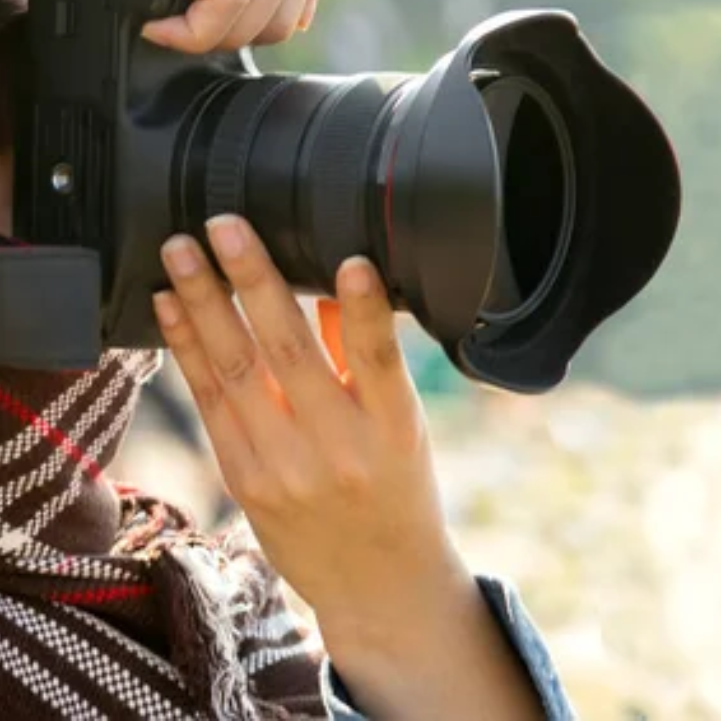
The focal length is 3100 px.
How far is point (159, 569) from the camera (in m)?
1.060
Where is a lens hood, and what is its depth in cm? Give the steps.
Location: (523, 199)
Opposite edges: (508, 388), (538, 11)
Span in the image = √((538 − 508)² + (388 − 11)²) = 378 px
Physical span ≈ 11.7 cm
Distance from the camera = focal length × physical span / span in the image = 3100 × 11.7 / 378 = 96.0 cm
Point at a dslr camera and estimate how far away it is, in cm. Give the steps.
Location: (347, 166)
Opposite edges: (21, 105), (673, 233)
Span in the image = √((673 − 21)² + (233 − 105)²) = 664 px
Physical span ≈ 20.4 cm
Distance from the camera = focal length × physical span / span in the image = 3100 × 20.4 / 664 = 95.2 cm
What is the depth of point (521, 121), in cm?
97.0
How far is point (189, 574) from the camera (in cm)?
106.1
